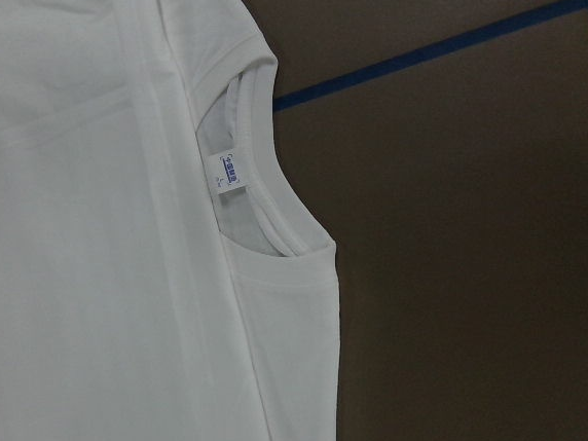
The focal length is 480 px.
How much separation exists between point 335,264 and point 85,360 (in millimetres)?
228

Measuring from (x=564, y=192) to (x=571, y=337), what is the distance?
0.290 ft

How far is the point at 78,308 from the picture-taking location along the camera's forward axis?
1.318ft

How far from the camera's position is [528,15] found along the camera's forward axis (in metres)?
0.304

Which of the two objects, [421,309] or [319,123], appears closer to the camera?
[421,309]

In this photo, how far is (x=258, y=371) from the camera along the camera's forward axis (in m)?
0.346

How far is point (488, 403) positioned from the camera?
29.6cm

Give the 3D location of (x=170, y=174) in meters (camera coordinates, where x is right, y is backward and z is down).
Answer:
(-0.099, -0.381, -0.037)

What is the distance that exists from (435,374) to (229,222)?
0.594 feet

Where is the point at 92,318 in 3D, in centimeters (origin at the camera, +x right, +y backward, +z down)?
(-16.8, -39.7, 8.1)

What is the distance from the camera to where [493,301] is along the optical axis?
299 mm

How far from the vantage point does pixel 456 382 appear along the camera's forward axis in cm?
30.3

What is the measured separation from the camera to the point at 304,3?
0.353 m

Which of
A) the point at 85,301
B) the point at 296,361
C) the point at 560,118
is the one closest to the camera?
the point at 560,118

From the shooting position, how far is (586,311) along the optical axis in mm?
282

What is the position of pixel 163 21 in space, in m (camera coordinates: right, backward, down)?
(-0.105, -0.389, -0.162)

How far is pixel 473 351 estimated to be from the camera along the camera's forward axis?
0.301 meters

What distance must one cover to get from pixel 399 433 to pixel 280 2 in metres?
0.319

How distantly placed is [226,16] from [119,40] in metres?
0.099

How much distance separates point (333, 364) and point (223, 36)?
25.9 cm

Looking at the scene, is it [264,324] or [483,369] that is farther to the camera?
[264,324]

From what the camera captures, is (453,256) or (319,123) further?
(319,123)

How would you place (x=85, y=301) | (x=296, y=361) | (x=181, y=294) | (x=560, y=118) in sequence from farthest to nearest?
(x=85, y=301), (x=181, y=294), (x=296, y=361), (x=560, y=118)
